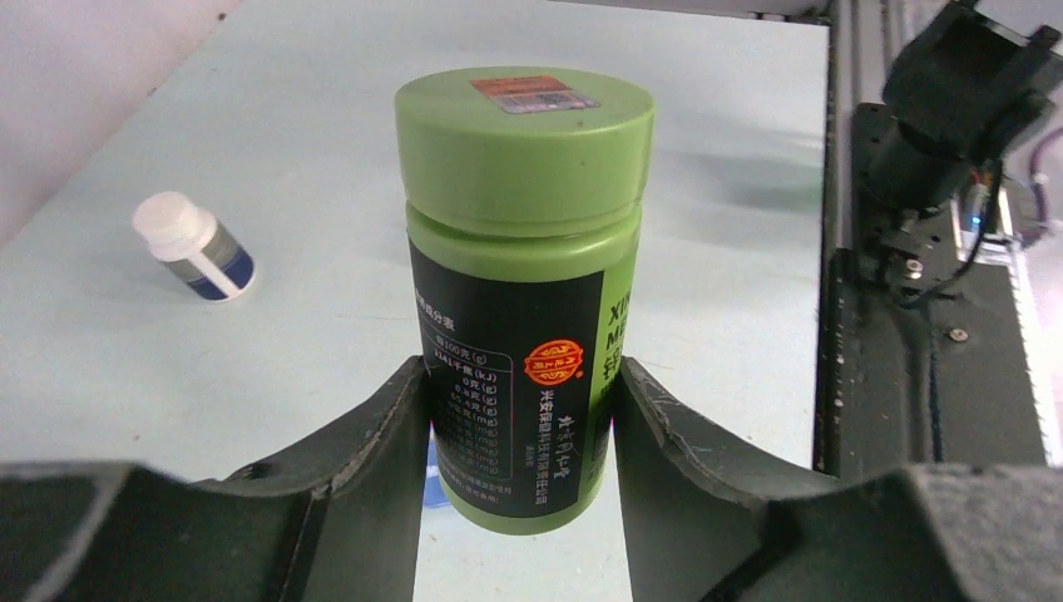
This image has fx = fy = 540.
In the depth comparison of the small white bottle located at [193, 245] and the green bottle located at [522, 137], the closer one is the green bottle.
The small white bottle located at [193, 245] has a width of 4.8 cm.
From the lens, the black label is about 10.6 cm away.
